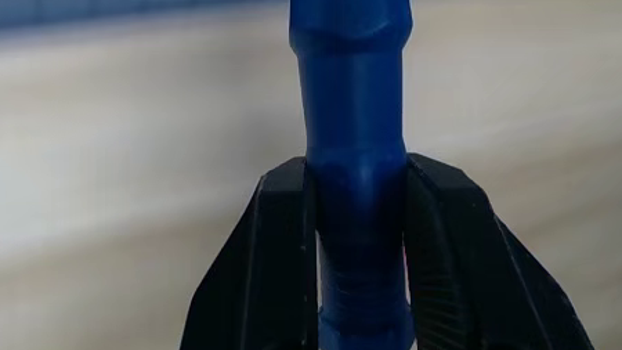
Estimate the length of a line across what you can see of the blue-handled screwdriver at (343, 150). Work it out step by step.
True size ≈ 1.7 cm
Opposite edges: (307, 152), (404, 148)
Size in the image = √((404 - 307)² + (152 - 148)²) = 97 px
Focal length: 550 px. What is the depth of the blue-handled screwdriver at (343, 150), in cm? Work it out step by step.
Depth = focal length · true size / size in the image = 550 · 1.7 / 97 = 9.6 cm
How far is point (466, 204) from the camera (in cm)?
7.6
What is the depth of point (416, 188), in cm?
8.6
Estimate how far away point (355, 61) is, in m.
0.088
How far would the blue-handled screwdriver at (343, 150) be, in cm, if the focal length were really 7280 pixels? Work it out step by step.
Depth = focal length · true size / size in the image = 7280 · 1.7 / 97 = 127.6 cm
